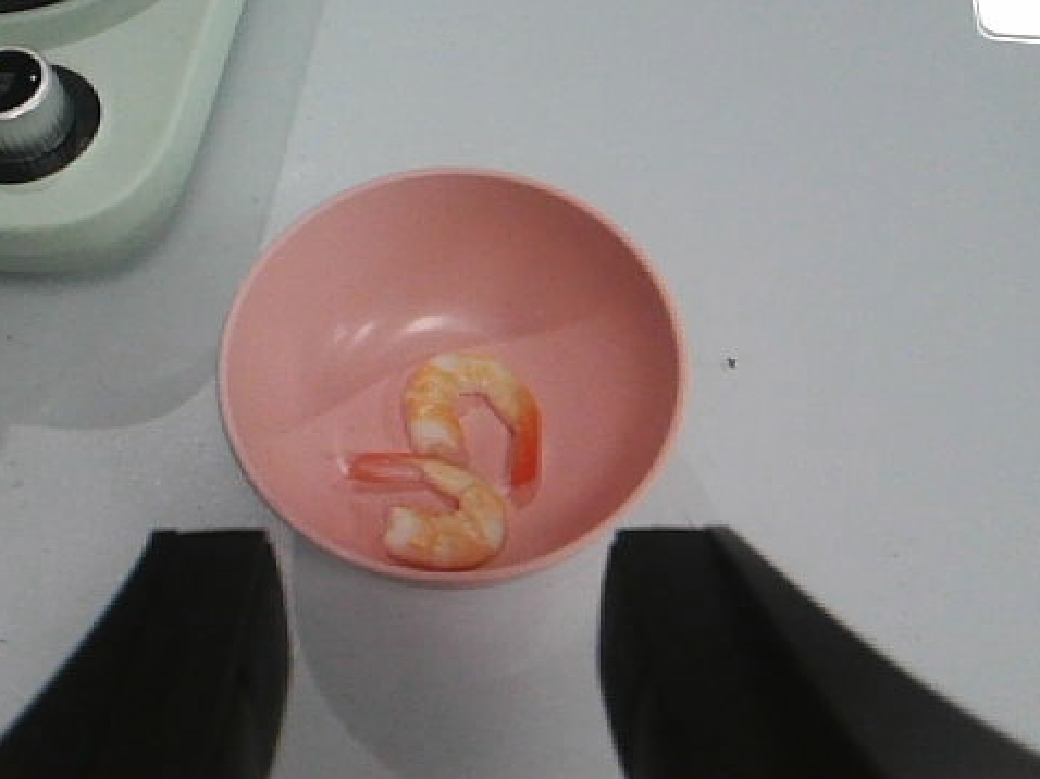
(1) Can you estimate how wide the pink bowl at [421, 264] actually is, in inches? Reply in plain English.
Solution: The pink bowl at [421, 264] is roughly 5.2in across.
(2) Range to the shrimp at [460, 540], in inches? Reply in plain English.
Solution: The shrimp at [460, 540] sits 12.5in from the camera.
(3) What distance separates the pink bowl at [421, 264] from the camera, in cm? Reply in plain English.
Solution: The pink bowl at [421, 264] is at a depth of 35.6cm.
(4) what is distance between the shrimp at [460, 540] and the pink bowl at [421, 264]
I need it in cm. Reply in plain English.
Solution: The shrimp at [460, 540] and the pink bowl at [421, 264] are 9.3cm apart.
